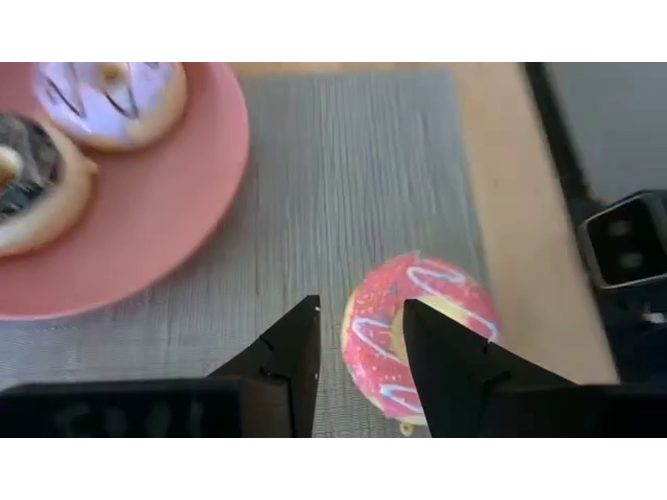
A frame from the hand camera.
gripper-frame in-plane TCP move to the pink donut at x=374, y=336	9 millimetres right / 44 millimetres down
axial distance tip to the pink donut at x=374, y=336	51 millimetres
